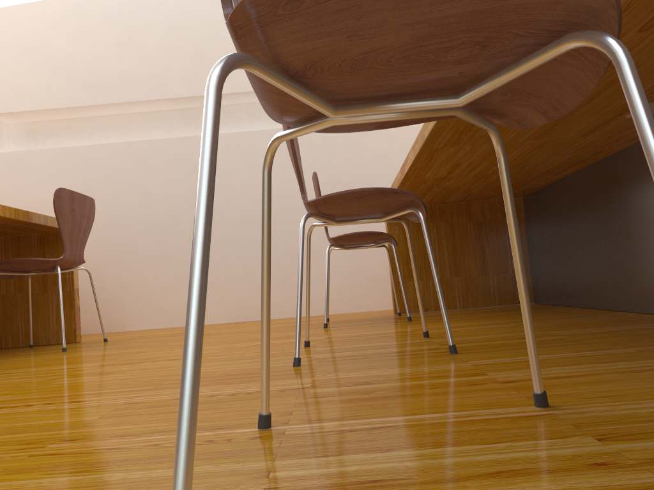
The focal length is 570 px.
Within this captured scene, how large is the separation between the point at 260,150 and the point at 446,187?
1.54 metres

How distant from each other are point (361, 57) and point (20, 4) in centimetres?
411

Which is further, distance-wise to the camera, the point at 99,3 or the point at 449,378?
the point at 99,3

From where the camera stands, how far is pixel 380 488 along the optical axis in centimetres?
49

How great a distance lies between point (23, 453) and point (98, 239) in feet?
10.2

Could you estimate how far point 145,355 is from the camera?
73.7 inches

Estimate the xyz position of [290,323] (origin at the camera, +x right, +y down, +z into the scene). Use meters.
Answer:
(-0.19, 0.41, 2.92)

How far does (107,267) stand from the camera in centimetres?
359

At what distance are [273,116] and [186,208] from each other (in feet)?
10.1

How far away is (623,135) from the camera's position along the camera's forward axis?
67.7 inches

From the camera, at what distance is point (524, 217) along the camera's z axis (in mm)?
2968

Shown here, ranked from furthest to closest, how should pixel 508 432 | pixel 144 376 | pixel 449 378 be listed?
1. pixel 144 376
2. pixel 449 378
3. pixel 508 432

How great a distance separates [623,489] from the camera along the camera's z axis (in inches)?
17.5

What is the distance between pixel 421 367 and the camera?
1137 mm

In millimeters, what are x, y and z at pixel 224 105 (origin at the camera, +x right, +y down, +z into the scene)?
(-700, -953, 3866)

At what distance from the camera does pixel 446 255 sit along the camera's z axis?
2.96 metres

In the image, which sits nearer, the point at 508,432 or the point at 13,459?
the point at 508,432

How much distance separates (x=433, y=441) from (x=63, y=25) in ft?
13.0

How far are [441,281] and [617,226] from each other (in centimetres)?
108

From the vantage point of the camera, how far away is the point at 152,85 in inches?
144

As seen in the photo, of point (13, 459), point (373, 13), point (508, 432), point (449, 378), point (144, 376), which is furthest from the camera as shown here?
point (144, 376)

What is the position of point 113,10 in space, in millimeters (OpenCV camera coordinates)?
(-1397, -1535, 3704)
